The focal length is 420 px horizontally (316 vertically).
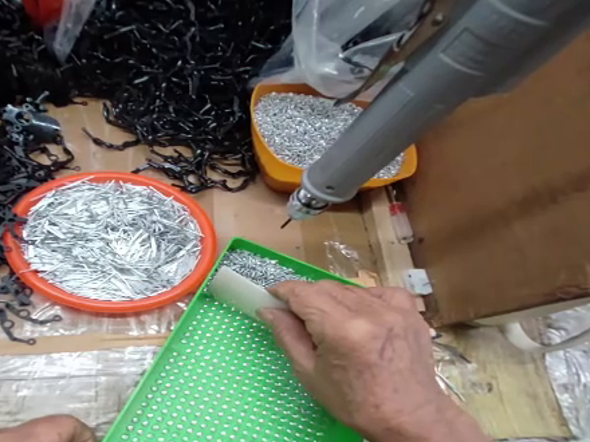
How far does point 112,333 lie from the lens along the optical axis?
10.65 inches

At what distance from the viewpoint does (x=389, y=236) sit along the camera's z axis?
43.2cm

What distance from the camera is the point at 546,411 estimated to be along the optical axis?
1.309 feet

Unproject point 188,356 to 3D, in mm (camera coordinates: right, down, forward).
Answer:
(-69, 121, 265)

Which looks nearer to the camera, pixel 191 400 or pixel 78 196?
pixel 191 400

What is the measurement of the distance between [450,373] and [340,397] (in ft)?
0.700

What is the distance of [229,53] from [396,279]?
1.035ft

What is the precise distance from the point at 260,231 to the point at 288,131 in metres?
0.112

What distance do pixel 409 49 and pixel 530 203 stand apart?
20.1 centimetres

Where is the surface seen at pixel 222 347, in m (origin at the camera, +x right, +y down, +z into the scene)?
(-0.048, 0.117, 0.282)

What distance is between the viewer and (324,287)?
0.833 feet

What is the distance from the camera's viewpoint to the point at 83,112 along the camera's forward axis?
402mm

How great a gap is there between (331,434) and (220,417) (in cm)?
7.9

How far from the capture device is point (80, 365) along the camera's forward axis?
24.6 centimetres

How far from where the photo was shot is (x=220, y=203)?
39.5 cm

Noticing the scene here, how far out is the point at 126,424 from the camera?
209mm

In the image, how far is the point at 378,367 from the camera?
0.206m

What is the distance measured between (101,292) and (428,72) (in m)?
0.240

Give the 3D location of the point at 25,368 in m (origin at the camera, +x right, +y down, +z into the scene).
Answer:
(-0.177, 0.126, 0.229)
